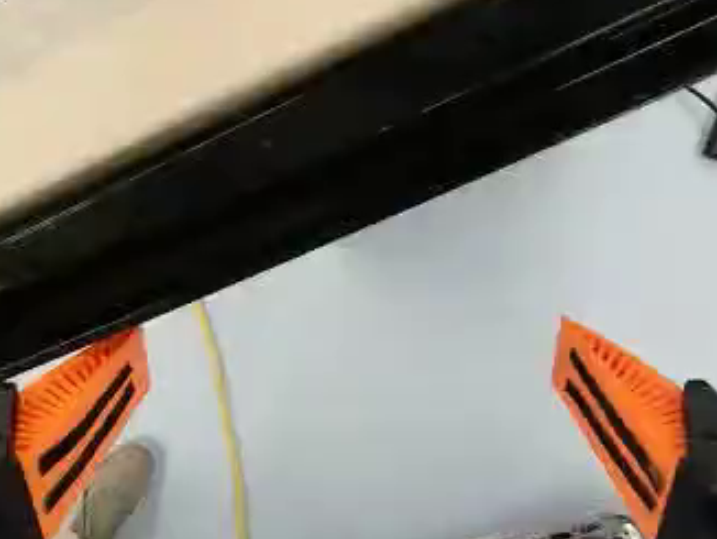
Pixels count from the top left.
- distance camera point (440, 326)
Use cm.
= 93
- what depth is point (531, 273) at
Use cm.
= 91
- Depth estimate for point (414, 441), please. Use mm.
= 960
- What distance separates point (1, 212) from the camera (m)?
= 0.13
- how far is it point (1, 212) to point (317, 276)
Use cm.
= 81
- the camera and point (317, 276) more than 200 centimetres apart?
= Nope.
